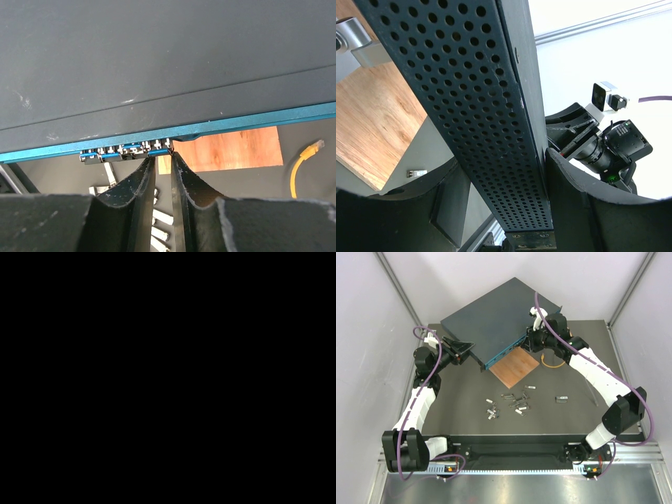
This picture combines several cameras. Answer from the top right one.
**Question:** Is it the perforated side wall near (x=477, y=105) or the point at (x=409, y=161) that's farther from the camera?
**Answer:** point at (x=409, y=161)

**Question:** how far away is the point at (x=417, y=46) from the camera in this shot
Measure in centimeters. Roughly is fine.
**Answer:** 7

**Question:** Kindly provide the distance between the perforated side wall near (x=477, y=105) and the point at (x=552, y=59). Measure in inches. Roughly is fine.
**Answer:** 35

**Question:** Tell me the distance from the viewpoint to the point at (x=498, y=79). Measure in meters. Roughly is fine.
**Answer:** 0.07

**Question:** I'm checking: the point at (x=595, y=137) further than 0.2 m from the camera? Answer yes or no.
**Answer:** yes

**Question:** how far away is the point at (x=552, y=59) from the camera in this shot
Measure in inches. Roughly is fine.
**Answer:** 36

